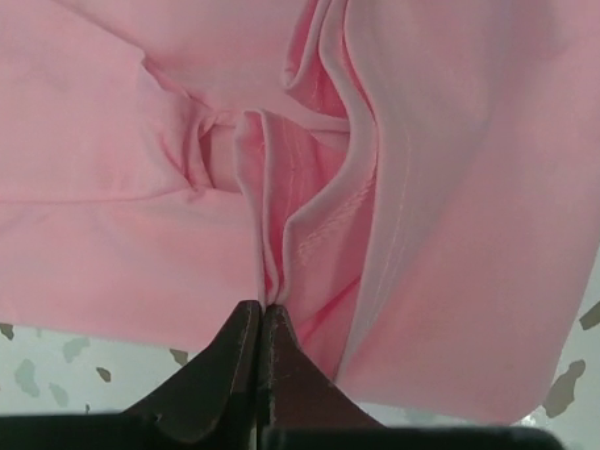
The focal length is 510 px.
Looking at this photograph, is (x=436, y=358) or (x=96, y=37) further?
(x=96, y=37)

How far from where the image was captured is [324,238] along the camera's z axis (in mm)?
170

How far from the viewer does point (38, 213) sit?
28.5 centimetres

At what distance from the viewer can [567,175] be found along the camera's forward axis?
232mm

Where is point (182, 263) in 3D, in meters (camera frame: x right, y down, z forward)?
(-0.063, 0.021, 0.272)

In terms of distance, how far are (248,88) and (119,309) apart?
0.138 metres

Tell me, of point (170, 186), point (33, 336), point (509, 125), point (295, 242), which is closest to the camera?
point (295, 242)

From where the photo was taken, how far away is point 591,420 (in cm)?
24.5

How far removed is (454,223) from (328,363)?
0.092 meters

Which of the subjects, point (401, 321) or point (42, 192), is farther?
point (42, 192)

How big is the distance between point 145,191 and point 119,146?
29 millimetres

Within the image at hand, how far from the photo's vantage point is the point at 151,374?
278 millimetres

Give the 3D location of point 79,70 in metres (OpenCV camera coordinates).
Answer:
(-0.121, -0.085, 0.279)

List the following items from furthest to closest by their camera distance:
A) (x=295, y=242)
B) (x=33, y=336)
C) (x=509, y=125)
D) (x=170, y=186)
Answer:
(x=33, y=336)
(x=170, y=186)
(x=509, y=125)
(x=295, y=242)

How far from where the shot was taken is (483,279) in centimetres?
23.4

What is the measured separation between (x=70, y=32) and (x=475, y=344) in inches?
10.47

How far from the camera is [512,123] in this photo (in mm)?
229

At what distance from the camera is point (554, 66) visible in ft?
0.754

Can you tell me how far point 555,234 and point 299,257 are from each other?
0.446 ft

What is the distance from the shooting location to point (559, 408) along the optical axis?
247 millimetres

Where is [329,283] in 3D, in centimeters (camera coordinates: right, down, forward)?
(1.0, 2.0, 17.4)

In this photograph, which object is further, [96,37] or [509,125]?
[96,37]
